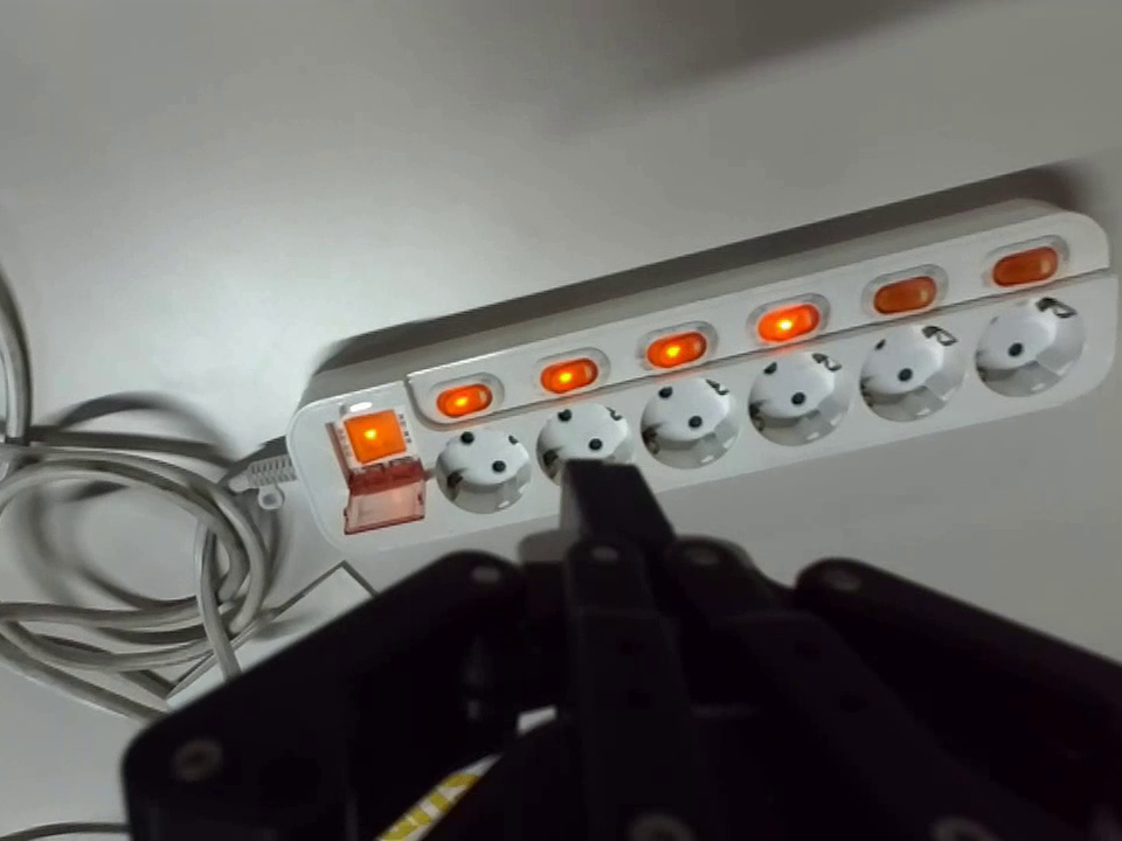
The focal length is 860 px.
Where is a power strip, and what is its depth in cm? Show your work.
Position in the image: (928, 328)
Endpoints: (301, 479), (1117, 284)
Apparent size = √((1117 - 301)² + (479 - 284)²) = 839 px
Actual size ≈ 31.4 cm
Depth = focal length · actual size / apparent size = 860 · 31.4 / 839 = 32.2 cm
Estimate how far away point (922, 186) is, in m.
0.336
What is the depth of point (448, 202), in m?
0.343
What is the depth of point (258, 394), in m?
0.380
